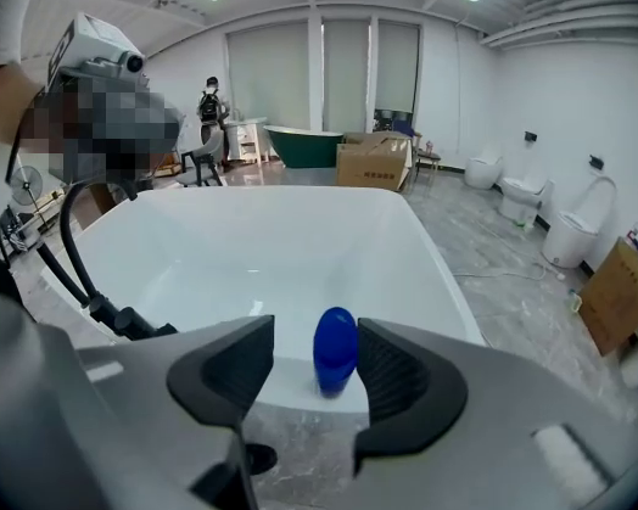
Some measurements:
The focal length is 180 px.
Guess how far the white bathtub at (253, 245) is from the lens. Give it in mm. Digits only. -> 916
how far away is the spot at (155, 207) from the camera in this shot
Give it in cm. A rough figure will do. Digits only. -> 82
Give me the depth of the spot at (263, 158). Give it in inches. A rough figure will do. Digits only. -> 123
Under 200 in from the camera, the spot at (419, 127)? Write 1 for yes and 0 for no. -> 1
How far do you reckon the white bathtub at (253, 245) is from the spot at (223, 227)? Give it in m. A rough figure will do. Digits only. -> 0.19
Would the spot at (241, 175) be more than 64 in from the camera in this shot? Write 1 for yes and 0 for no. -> 1
